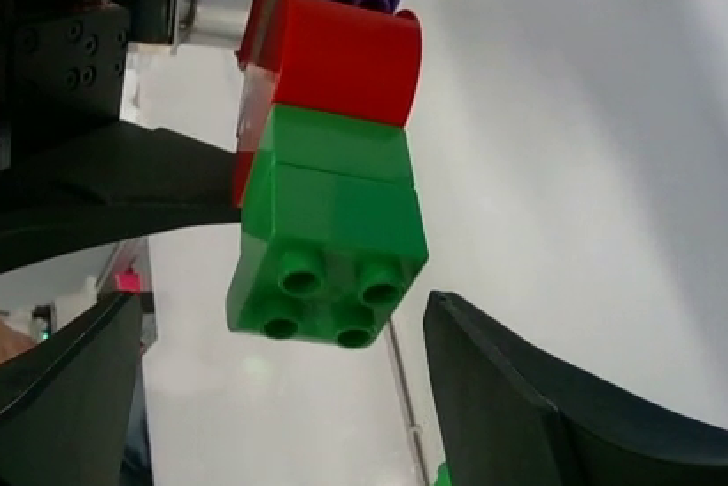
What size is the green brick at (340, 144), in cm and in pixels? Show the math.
Physical size ≈ 3.2 cm
Edges: (265, 131), (408, 156)
Size in pixels = √((408 − 265)² + (156 − 131)²) = 145 px
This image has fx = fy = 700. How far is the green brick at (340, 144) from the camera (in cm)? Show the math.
Distance = focal length × physical size / size in pixels = 700 × 3.2 / 145 = 15.4 cm
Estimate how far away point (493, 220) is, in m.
0.335
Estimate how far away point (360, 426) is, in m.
0.435
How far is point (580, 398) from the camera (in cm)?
8.7
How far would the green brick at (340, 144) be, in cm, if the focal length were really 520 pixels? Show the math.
Distance = focal length × physical size / size in pixels = 520 × 3.2 / 145 = 11.5 cm
